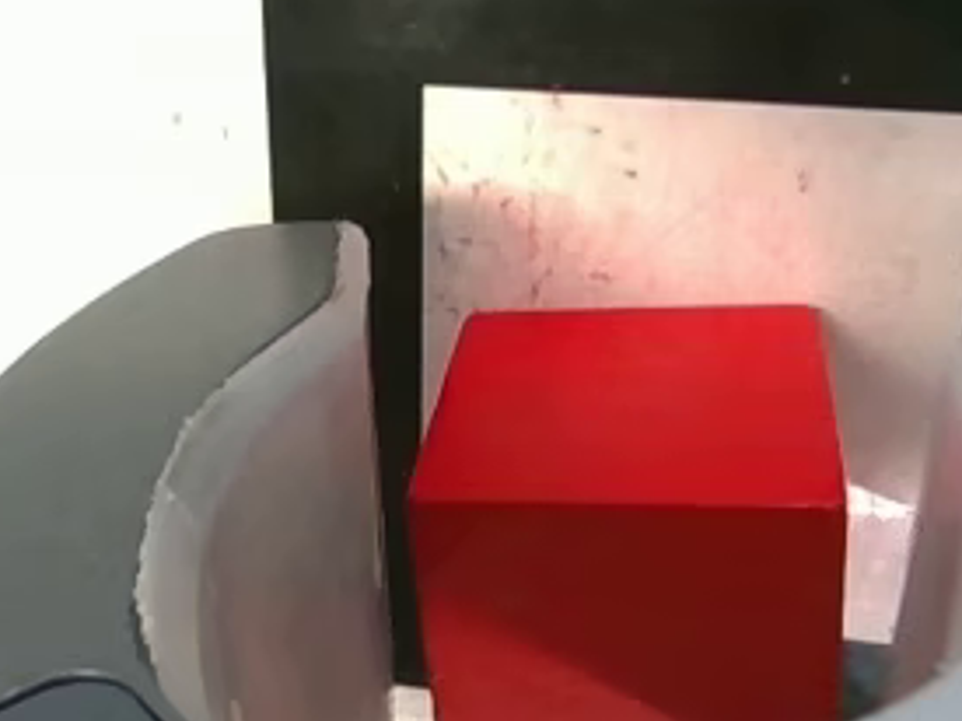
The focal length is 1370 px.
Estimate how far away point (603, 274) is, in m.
0.157
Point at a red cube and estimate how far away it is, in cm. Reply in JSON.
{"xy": [627, 533], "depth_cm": 12.4}
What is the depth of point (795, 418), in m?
0.132
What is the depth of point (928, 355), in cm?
15.4
